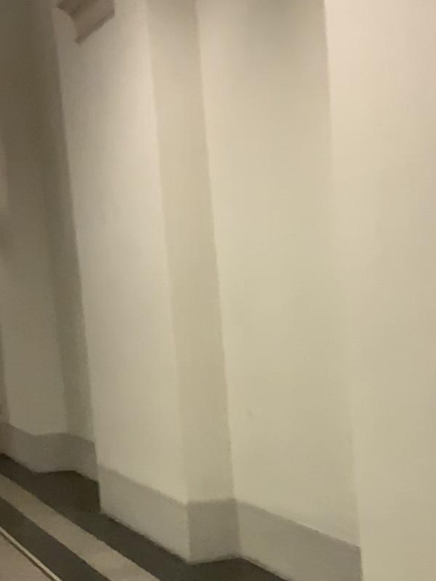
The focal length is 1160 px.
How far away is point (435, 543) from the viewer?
3.52 meters

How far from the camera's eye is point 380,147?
367 cm

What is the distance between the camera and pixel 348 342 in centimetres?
402

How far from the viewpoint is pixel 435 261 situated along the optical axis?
11.2 ft

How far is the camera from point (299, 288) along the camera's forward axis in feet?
16.3

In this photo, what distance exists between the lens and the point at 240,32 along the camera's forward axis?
5.02 meters
